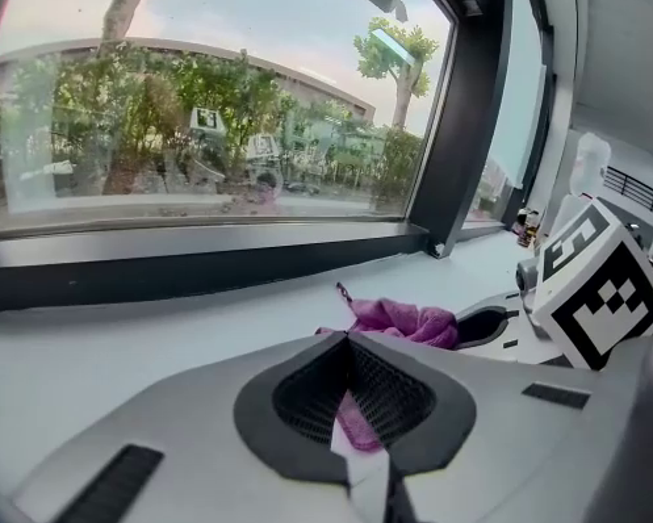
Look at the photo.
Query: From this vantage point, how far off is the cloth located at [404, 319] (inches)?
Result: 7.1 in.
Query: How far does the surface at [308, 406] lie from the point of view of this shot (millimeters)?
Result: 78 mm.
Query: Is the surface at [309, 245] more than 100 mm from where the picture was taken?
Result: Yes.
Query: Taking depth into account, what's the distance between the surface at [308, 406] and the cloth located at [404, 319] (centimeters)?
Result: 13.1 cm.
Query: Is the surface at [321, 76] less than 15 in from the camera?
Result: Yes.
